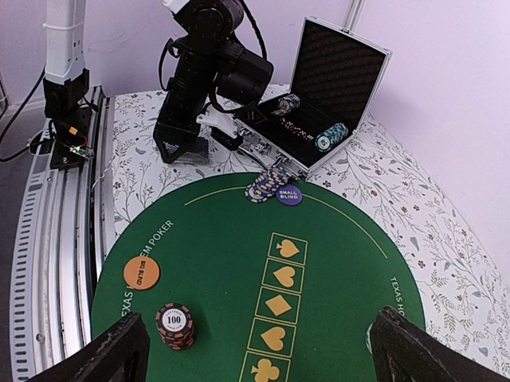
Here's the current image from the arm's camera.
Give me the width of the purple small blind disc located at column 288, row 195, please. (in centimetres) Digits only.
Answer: 4.3
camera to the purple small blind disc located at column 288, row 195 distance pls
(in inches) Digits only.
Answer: 18.1
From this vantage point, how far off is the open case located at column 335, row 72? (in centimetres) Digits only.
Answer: 53.6
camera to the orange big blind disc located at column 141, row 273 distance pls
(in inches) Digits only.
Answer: 12.6
